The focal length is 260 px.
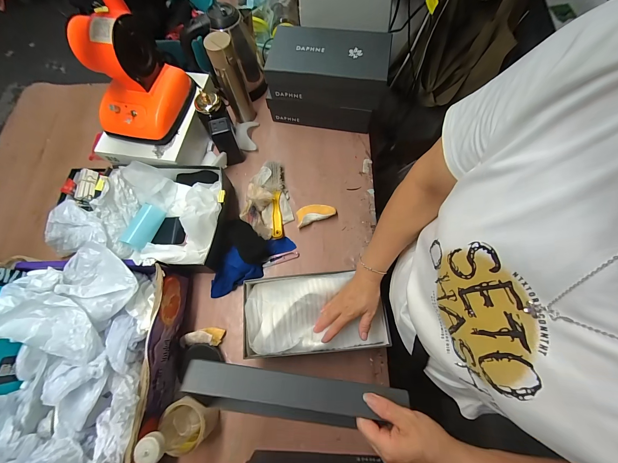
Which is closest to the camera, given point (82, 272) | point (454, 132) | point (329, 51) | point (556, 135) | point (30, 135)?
point (556, 135)

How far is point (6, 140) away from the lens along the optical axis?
0.80 meters

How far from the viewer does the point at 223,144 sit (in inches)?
27.05

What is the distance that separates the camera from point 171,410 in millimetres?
489

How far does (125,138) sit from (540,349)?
0.86 m

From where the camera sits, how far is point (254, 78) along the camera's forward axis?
2.689 feet

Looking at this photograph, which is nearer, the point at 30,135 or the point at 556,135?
the point at 556,135

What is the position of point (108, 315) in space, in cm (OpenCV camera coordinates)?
(-38.0, 16.0, 49.5)

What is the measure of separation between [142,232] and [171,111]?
302 mm

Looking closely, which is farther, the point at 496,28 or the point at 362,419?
the point at 496,28

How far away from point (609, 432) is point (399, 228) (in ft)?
1.00

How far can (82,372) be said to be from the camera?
45.3cm

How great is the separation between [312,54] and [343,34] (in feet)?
0.30

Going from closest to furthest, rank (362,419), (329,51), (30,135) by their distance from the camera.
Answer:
1. (362,419)
2. (329,51)
3. (30,135)

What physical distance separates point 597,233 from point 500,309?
95 millimetres

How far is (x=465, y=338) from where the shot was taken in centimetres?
26.9

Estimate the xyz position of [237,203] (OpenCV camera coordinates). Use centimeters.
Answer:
(-19.9, -7.6, 72.2)

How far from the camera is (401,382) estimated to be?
591mm

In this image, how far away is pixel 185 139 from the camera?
27.17 inches

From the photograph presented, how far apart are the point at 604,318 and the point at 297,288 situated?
0.45 meters

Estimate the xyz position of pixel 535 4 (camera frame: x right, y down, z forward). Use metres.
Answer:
(0.556, -0.558, 0.643)

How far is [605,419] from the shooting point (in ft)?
0.56

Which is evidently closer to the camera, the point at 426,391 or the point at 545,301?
the point at 545,301
